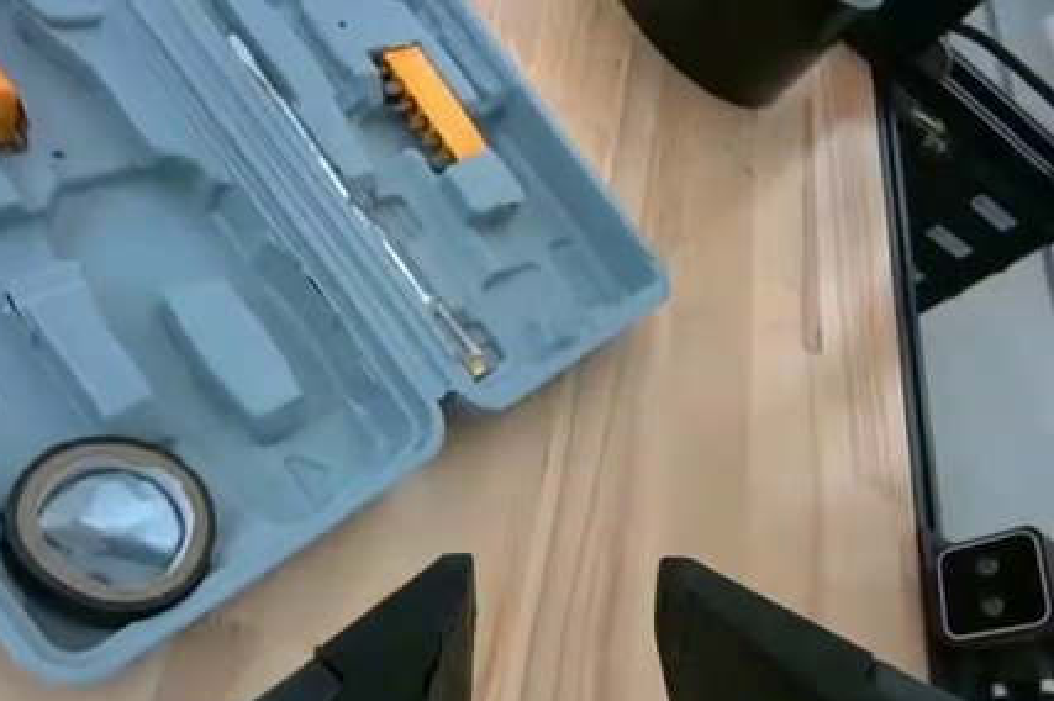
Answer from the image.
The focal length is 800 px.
Q1. Which side should I shove the tool case at (159, 280) from, right or left, so it slides out of the frame across the more distant side edge?
A1. Left

Q2. To centre the tool case at (159, 280) in the photo, should the tool case at (159, 280) be slid left or right, as seen from the camera?
A2. Right

